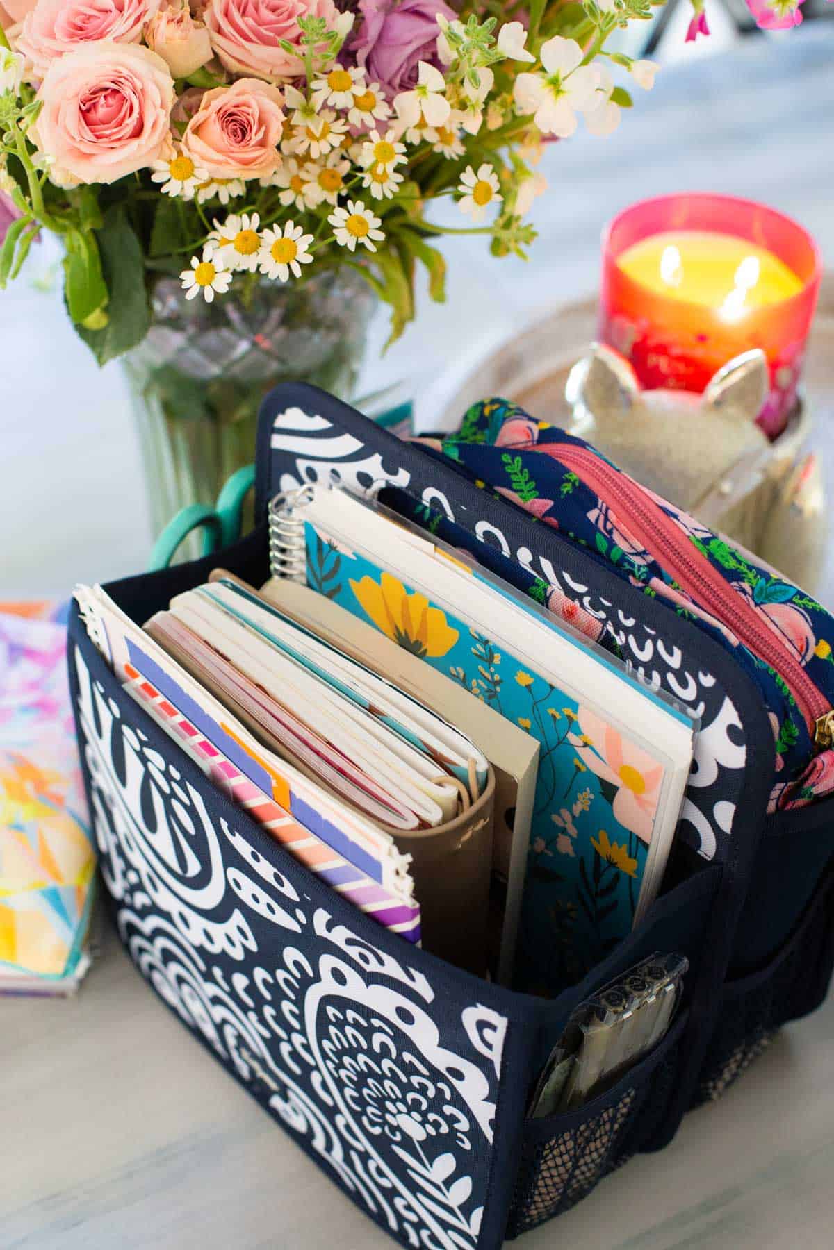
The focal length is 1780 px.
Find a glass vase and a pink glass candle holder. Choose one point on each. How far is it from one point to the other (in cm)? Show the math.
Glass vase: at (233, 373), depth ~ 89.3 cm
Pink glass candle holder: at (704, 324), depth ~ 93.4 cm
Gap across the image ~ 24.5 cm
Depth gap = 93.4 - 89.3 = 4.1 cm
Distance = sqrt(gap across the image**2 + depth gap**2) = sqrt(24.5**2 + 4.1**2) = 24.8 cm
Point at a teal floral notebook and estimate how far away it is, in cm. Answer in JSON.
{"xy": [566, 729], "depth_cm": 70.9}
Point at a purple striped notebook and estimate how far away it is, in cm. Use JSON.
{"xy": [280, 818], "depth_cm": 67.9}
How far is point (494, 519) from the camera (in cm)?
71.8
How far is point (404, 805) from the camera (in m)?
0.679
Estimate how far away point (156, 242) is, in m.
0.802
